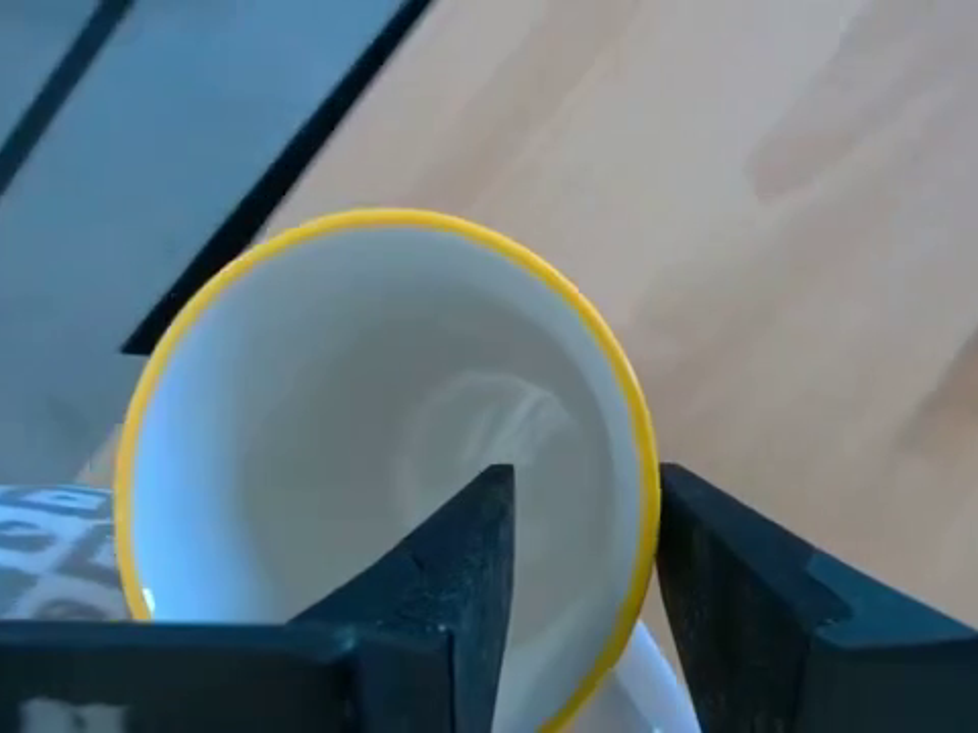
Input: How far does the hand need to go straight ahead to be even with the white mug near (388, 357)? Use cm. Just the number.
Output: 2
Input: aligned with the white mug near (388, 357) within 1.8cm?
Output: no
